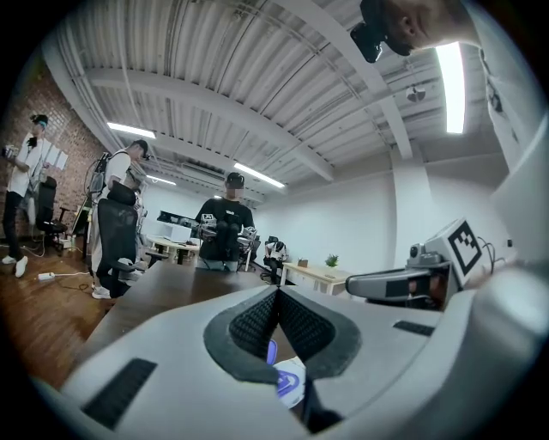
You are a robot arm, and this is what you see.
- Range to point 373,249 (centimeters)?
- I'd say 187.7 centimeters.
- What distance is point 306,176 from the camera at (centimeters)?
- I'd say 342.5 centimeters.
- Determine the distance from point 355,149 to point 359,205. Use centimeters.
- It's about 109.6 centimeters.
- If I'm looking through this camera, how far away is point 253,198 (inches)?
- 197.6 inches.
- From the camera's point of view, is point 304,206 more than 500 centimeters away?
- no
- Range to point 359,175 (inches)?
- Depth: 89.7 inches.
